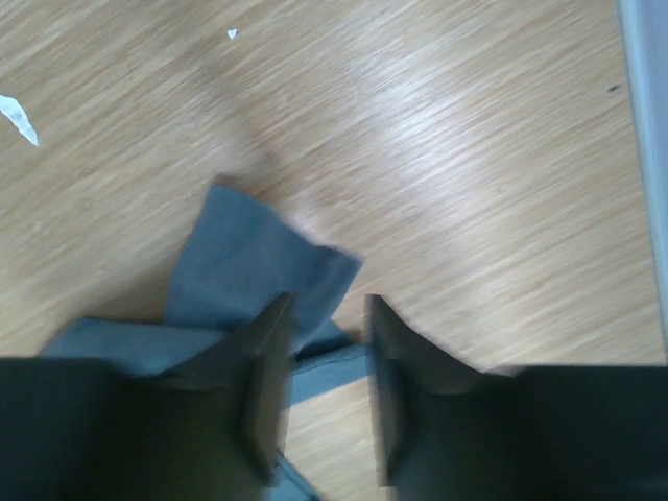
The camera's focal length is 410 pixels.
Q1. Moving the white fleck located at (x=10, y=106) toward the cloth located at (x=242, y=258): is that a move to the left or to the right in this view?
A1. right

Q2. Looking from the cloth located at (x=242, y=258) in the image, is the white fleck located at (x=10, y=106) up or down?
A2. up

